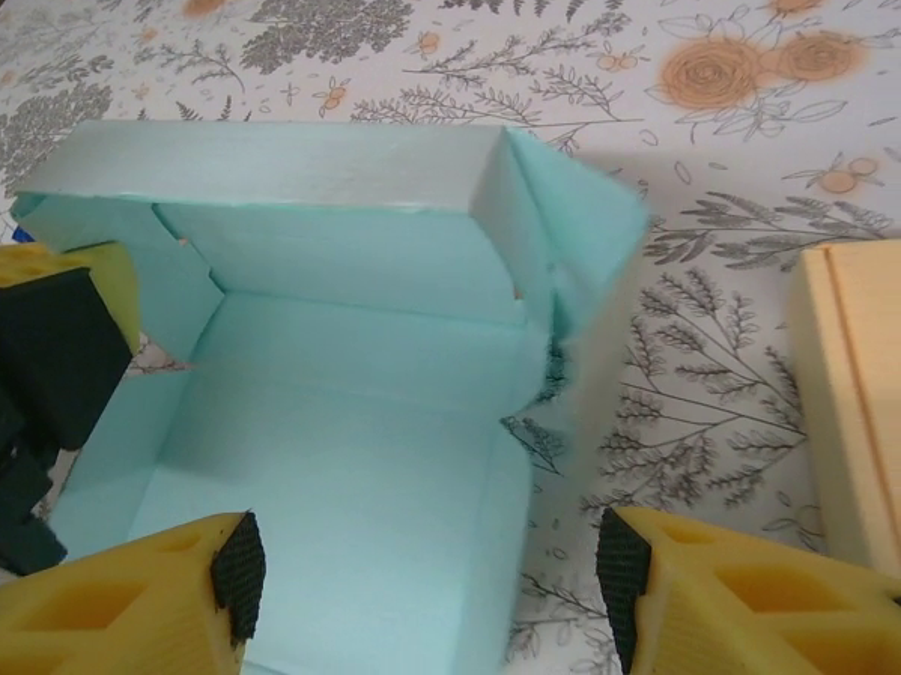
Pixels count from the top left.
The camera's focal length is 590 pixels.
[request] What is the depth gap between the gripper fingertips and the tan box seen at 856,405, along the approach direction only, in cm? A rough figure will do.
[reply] 6 centimeters.
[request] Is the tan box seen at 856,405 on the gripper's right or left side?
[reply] Right.
